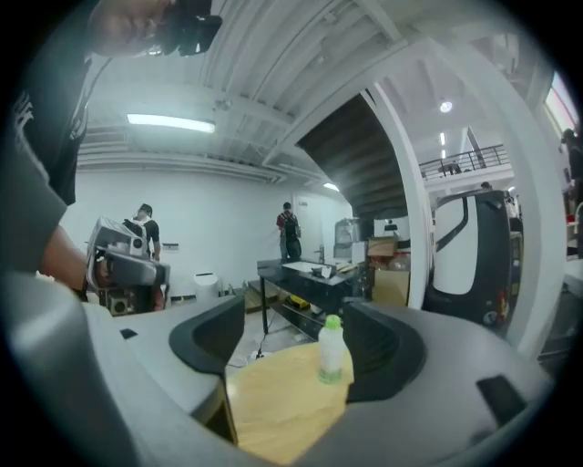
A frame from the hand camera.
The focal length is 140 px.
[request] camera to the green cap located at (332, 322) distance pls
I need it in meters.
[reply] 0.253
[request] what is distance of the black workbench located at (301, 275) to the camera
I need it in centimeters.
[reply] 81.9
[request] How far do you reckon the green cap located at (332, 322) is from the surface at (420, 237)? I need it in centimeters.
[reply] 96.8
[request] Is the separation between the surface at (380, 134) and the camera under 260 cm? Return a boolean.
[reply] true
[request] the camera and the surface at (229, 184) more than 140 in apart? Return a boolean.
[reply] false
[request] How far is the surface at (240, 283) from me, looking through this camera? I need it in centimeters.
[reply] 256.9
